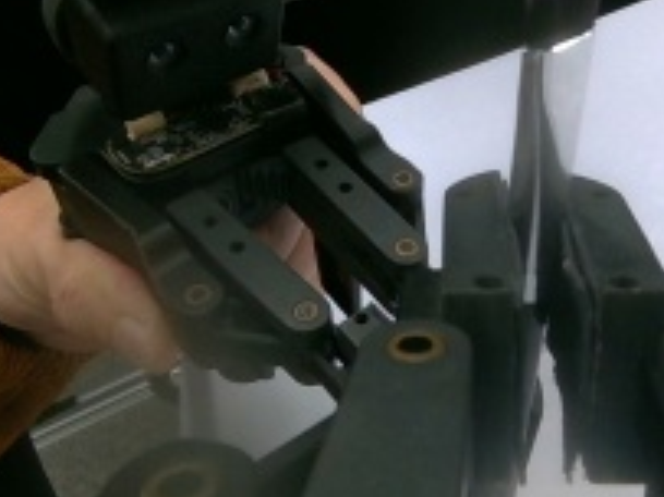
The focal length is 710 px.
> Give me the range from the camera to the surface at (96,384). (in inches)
62.6 inches
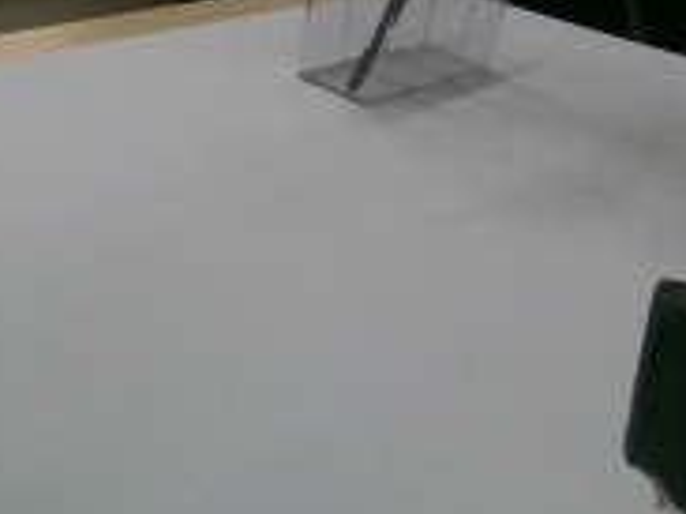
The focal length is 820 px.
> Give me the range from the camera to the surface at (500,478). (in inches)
9.7 inches
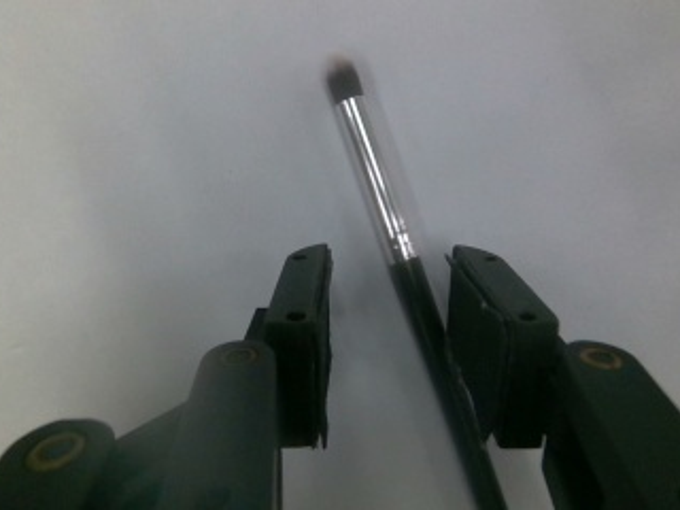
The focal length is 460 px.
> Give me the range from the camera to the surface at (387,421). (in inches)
4.7 inches
